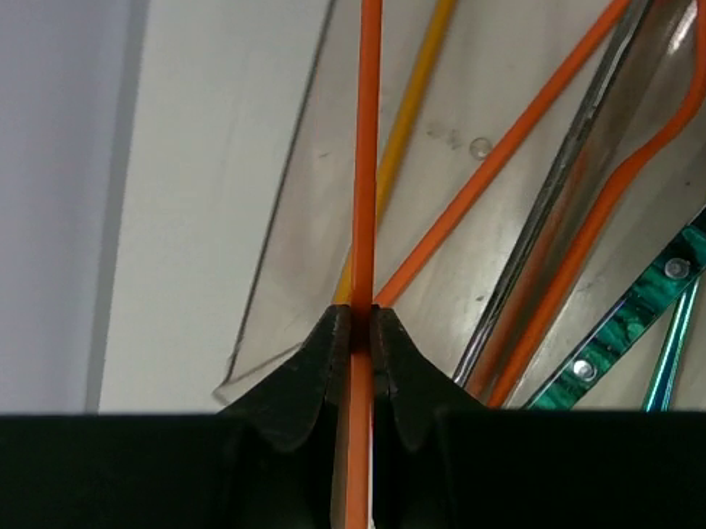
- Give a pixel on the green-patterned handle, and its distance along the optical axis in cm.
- x=640, y=316, 17.7 centimetres
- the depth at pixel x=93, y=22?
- 30.4 centimetres.
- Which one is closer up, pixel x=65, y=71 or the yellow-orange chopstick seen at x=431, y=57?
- The yellow-orange chopstick seen at x=431, y=57.
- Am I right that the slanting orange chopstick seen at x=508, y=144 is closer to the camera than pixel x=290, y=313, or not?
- Yep.
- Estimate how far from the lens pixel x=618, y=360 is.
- 18.5 centimetres.
